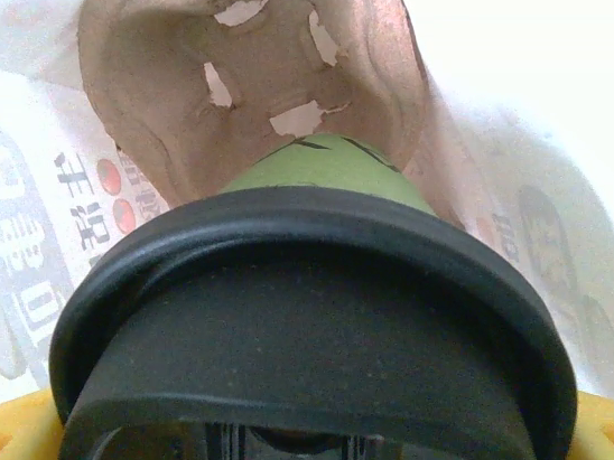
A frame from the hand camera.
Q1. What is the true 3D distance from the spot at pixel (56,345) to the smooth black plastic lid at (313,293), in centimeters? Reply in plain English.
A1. The real-world distance between the spot at pixel (56,345) and the smooth black plastic lid at (313,293) is approximately 4.2 centimeters.

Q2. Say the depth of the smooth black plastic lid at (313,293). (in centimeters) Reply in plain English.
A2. The distance from the camera to the smooth black plastic lid at (313,293) is 5.5 centimeters.

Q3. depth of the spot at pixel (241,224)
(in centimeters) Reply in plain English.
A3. Looking through the camera, the spot at pixel (241,224) is about 5.8 centimeters away.

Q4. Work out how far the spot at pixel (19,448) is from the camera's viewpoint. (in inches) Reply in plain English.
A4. From where the picture was taken, the spot at pixel (19,448) is about 2.6 inches away.

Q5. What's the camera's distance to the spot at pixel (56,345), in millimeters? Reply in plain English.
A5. The range from the camera to the spot at pixel (56,345) is 66 millimeters.

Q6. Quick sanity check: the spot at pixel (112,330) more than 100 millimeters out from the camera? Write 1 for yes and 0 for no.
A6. 0

